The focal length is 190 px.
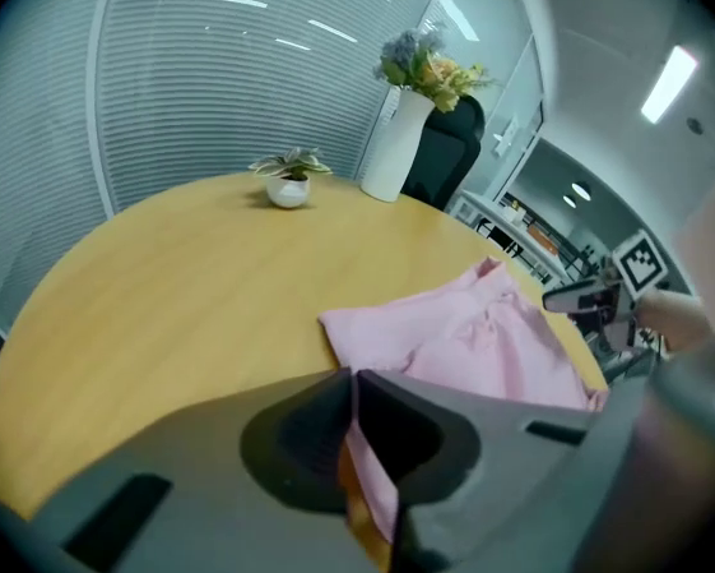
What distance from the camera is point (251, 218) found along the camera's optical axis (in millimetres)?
205

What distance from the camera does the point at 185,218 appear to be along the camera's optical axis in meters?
0.166

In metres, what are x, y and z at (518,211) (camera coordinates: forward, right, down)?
(1.080, 1.153, -0.525)

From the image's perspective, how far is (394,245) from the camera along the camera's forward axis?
0.275 m

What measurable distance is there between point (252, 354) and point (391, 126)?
428 millimetres

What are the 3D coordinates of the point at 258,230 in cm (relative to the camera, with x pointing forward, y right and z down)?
(19.6, -11.2, -6.2)

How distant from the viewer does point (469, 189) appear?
5.718ft

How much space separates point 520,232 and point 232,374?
1511mm

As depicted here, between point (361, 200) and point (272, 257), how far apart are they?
24.7cm

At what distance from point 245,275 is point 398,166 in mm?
351

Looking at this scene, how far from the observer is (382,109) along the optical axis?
0.655 m

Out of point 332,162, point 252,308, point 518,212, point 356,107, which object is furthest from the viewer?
point 518,212

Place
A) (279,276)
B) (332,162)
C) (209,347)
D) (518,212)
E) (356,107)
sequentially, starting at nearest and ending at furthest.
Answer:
(209,347) < (279,276) < (356,107) < (332,162) < (518,212)

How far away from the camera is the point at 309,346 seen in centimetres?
13.2

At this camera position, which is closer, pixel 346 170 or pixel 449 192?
pixel 449 192

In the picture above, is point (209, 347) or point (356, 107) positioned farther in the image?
point (356, 107)

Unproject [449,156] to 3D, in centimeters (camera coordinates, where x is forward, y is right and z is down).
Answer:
(48.0, 28.1, -39.3)

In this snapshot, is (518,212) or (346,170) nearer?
(346,170)

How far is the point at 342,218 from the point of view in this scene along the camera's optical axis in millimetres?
278

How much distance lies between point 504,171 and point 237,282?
3126mm

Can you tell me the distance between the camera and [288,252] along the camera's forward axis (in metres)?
0.190

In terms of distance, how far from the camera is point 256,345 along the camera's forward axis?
11.9 cm

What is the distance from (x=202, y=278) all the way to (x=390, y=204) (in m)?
0.378
